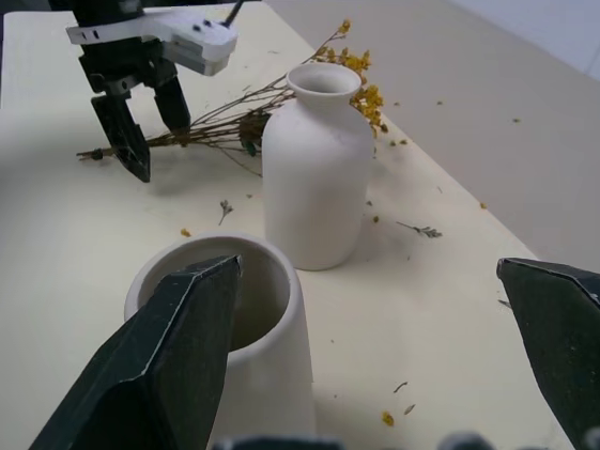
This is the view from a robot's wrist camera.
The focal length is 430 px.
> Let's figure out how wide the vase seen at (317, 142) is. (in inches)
2.8 in
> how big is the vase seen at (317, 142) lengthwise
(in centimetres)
14.4 cm
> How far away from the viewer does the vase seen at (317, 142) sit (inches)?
10.2 in
